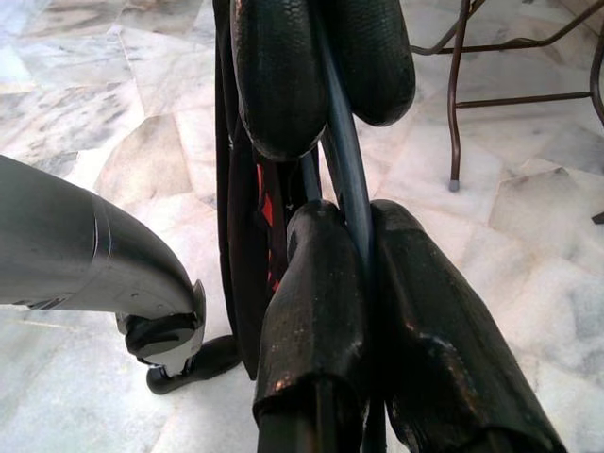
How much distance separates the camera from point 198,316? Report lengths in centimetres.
44.9 centimetres
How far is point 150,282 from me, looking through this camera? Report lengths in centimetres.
34.2 centimetres
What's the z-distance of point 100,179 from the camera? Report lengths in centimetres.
100.9 centimetres
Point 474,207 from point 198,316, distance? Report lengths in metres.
0.788 metres
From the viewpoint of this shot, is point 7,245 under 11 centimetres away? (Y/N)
N
